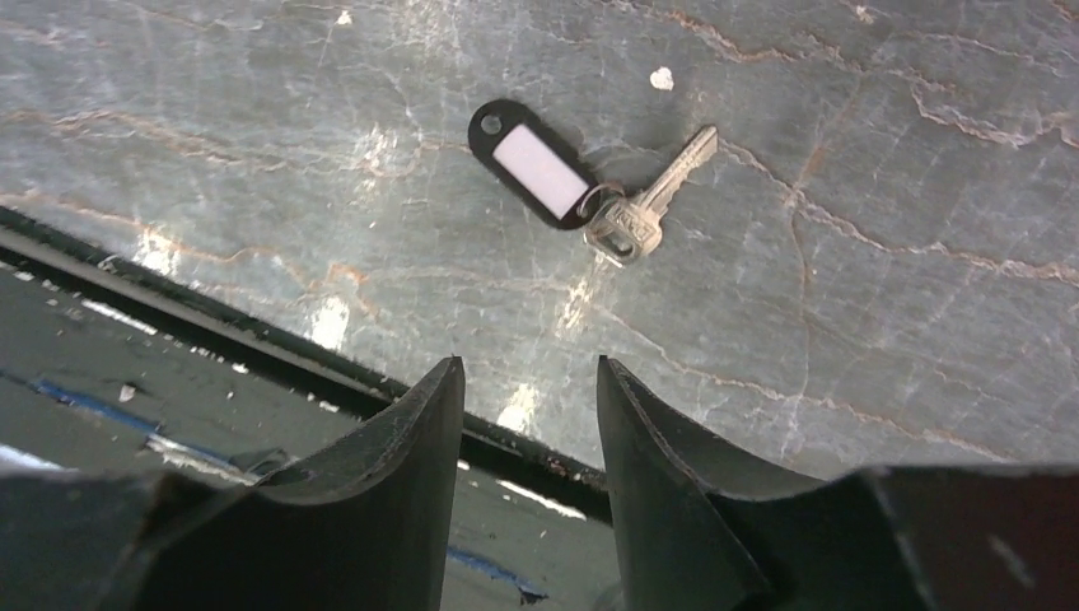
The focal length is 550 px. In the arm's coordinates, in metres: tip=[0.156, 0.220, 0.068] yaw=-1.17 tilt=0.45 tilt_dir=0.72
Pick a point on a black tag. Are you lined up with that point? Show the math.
Black tag: at (518, 147)
Going straight down, the gripper lands at: (553, 284)
Gap right in the image ≈ -0.010 m
Gap up in the image ≈ 0.051 m
Image right, in the arm's axes = (cos(yaw), sin(yaw)) = (cos(-1.17), sin(-1.17)) = (0.390, -0.921)
Image up, in the arm's axes = (-sin(yaw), cos(yaw)) = (0.921, 0.390)
Move = gap right × image right + gap up × image up = -0.010 × (0.390, -0.921) + 0.051 × (0.921, 0.390) = (0.043, 0.029) m
Target = tip + move = (0.156, 0.220) + (0.043, 0.029) = (0.199, 0.249) m
Length of the move = √(0.043² + 0.029²) = 0.052 m
Lined up (within 0.02 m)? 0.052 ≥ 0.02, so no
